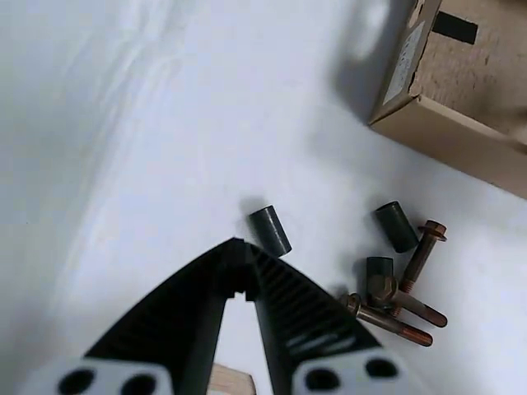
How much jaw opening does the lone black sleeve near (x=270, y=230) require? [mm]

Around 16 mm, I'd say.

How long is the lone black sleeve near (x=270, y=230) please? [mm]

Approximately 34 mm.

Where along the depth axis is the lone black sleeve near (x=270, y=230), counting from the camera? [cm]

About 24.3 cm from the camera.

